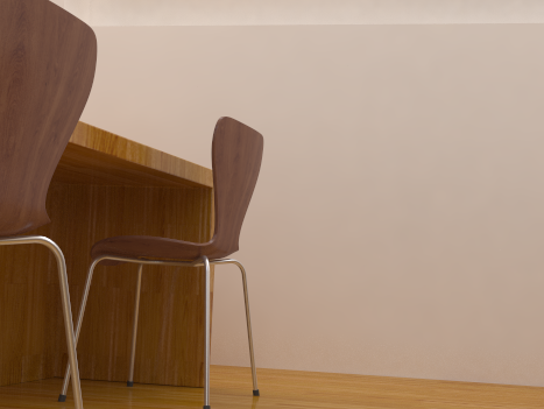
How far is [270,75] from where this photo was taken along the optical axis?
3683 millimetres

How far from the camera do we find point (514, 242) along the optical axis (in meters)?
3.41

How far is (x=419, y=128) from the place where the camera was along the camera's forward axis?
353 centimetres

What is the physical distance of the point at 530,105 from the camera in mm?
3437

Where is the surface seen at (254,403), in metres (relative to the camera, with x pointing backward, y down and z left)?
(-2.55, 0.49, 0.04)

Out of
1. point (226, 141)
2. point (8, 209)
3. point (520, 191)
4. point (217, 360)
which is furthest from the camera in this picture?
point (217, 360)

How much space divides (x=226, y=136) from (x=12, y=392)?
2.74ft

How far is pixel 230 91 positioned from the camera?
372cm

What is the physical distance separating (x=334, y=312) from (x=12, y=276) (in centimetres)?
122

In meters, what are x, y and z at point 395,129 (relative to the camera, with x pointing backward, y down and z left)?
(-3.55, -0.25, -0.42)

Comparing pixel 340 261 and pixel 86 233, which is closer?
pixel 86 233

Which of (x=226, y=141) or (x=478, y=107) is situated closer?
(x=226, y=141)

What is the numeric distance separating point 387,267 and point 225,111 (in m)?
0.81

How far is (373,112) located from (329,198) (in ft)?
1.09

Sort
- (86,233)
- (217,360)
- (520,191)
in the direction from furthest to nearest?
(217,360) > (520,191) > (86,233)

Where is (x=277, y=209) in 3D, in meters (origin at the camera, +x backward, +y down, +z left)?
(-3.63, 0.02, -0.02)

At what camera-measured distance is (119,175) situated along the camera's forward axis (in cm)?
267

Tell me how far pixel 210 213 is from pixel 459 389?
0.95 meters

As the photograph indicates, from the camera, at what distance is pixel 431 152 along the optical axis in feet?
11.5

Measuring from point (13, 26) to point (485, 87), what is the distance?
234 centimetres

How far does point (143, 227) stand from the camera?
116 inches

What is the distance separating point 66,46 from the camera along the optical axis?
1.55 metres

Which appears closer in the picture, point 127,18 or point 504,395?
point 504,395
